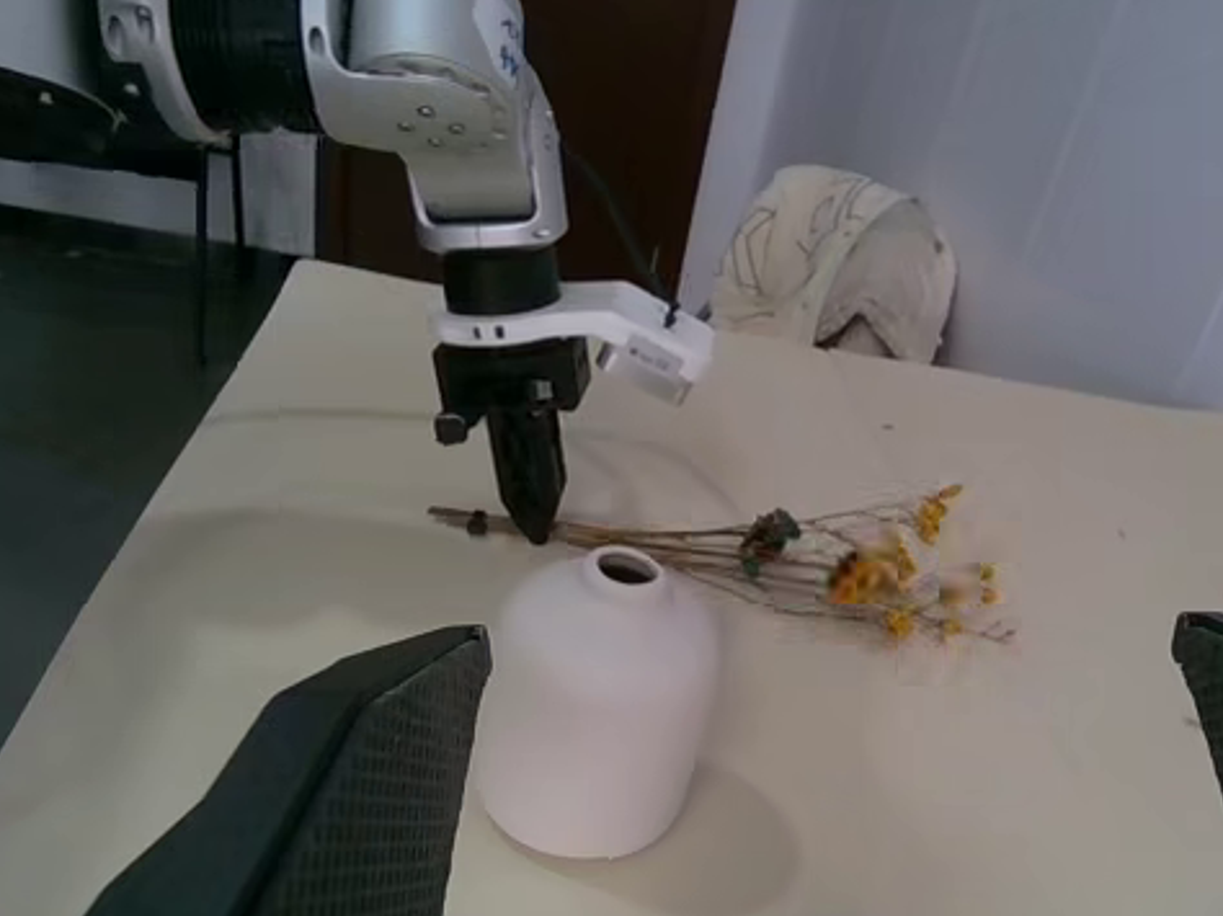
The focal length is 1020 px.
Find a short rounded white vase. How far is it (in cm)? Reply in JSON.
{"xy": [605, 646], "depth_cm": 30.6}
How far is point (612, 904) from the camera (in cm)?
33.5
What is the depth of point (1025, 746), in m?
0.454
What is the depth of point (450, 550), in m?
0.472
